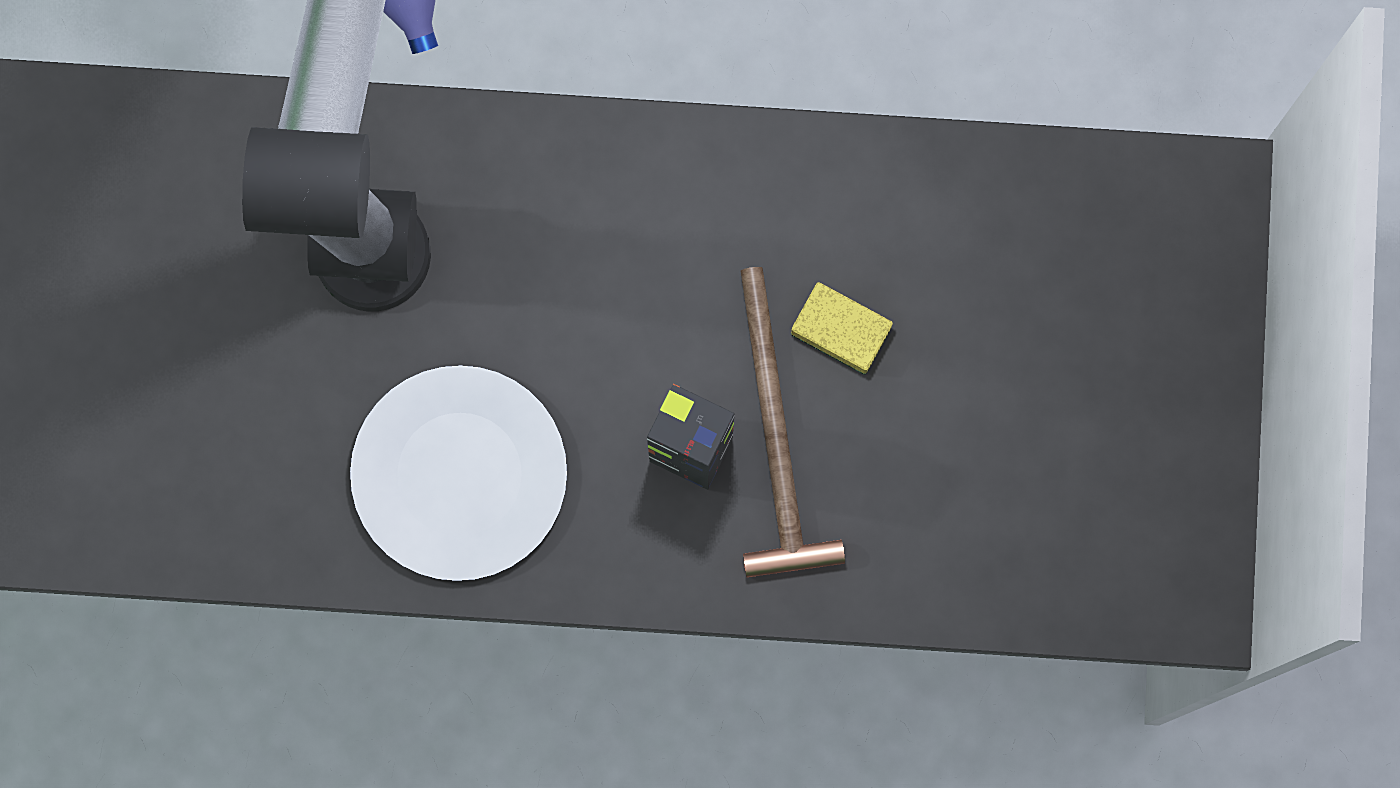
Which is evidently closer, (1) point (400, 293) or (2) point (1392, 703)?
(1) point (400, 293)

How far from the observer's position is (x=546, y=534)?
3.97 m

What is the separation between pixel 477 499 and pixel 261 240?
38.2cm

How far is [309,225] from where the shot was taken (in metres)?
3.34

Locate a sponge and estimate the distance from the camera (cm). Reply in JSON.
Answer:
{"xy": [841, 328], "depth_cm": 396.6}

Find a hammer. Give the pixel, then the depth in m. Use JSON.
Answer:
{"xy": [778, 449], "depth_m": 3.958}

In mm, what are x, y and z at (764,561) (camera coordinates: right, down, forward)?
(71, 184, 3939)

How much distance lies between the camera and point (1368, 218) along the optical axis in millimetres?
3460

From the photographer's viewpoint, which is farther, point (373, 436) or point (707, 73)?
point (707, 73)

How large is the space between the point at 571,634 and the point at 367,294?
1.04 meters

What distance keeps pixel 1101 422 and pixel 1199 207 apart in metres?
0.27

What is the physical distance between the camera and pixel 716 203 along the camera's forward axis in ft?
13.20

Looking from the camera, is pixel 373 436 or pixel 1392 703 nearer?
pixel 373 436

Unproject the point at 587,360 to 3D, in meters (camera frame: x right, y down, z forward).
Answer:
(-0.126, -0.037, 3.998)

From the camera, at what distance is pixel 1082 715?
16.019ft

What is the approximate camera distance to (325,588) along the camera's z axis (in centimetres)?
396.1

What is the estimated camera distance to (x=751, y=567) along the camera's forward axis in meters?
3.94

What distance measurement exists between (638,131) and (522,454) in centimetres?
39.0

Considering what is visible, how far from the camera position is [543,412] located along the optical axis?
13.030 ft
